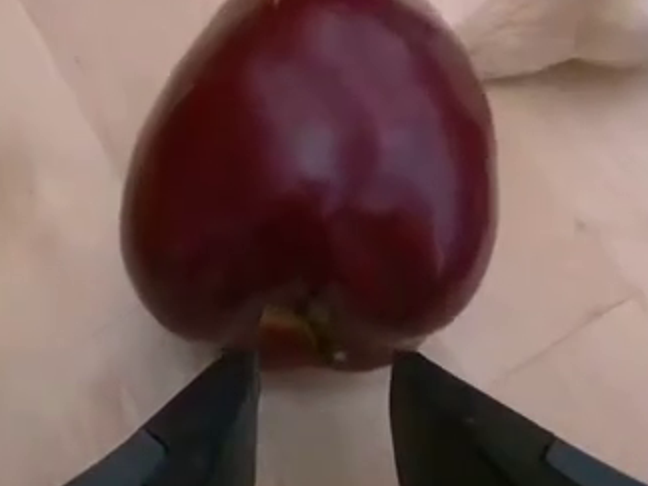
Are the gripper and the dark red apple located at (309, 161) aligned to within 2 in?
Yes.

